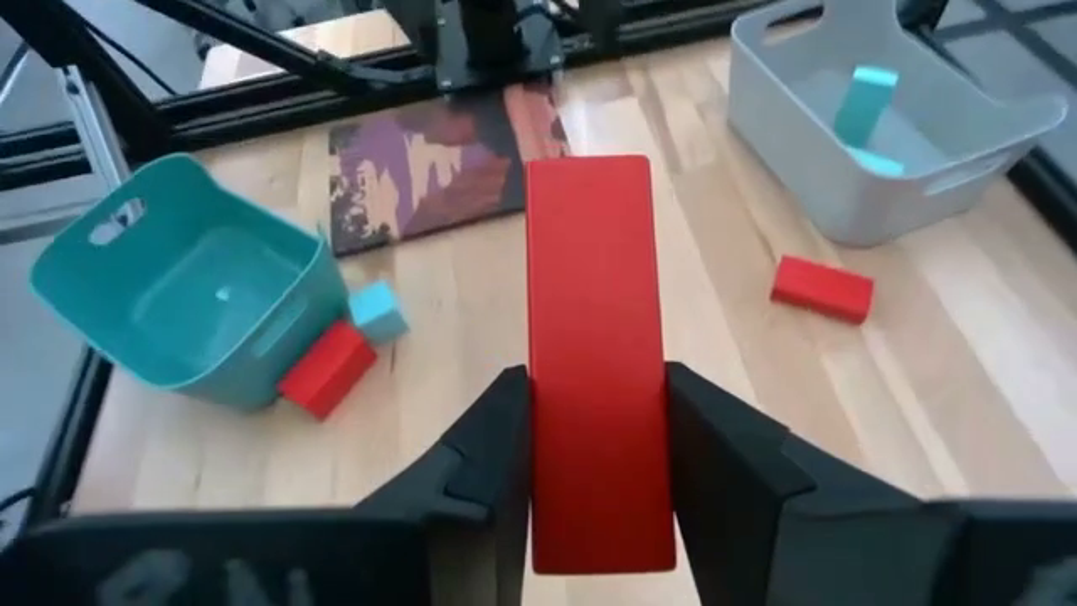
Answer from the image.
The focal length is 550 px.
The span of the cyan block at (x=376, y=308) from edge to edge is 3.2 cm.
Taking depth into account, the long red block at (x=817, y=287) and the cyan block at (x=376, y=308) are 30.6 cm apart.
